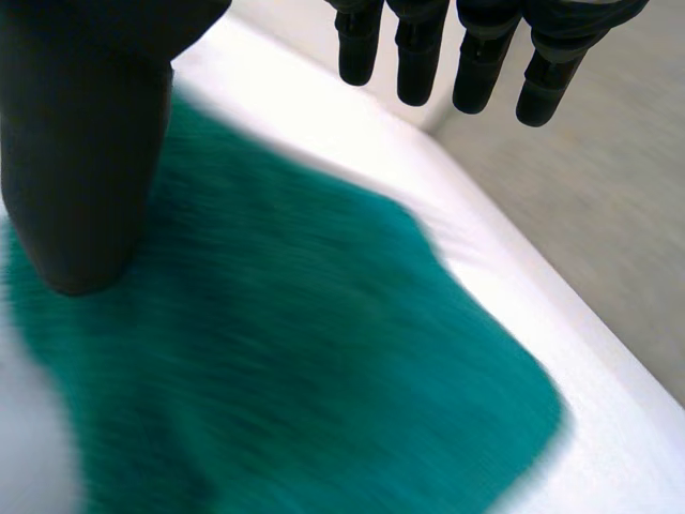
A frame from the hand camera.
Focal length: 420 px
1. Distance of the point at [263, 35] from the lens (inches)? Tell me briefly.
Maybe 24.7 in.
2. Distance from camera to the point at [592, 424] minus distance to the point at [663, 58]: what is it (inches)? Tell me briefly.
Around -11.3 in, I think.
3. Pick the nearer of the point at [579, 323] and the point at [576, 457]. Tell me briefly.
The point at [576, 457] is in front.
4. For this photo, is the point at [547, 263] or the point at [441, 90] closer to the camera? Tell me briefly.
The point at [547, 263] is closer.
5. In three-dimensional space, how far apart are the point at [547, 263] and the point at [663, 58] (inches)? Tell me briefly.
Approximately 13.1 in.
